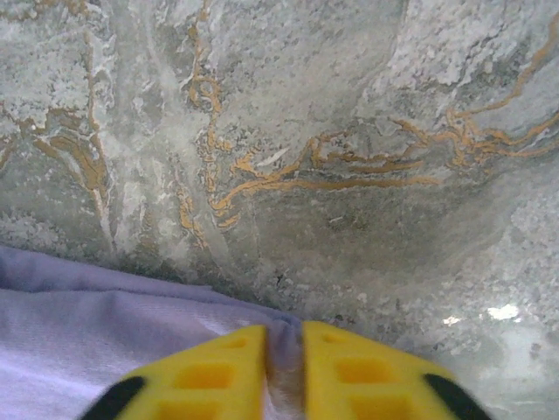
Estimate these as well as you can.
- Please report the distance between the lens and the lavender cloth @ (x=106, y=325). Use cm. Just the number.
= 10.1
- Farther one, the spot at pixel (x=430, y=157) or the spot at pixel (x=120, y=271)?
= spot at pixel (x=120, y=271)
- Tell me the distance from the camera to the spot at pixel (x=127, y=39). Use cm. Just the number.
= 10.3
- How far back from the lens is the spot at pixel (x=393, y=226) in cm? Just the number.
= 9.8
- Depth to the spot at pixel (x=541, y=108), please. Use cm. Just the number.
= 8.4
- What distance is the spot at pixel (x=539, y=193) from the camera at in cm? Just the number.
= 8.9
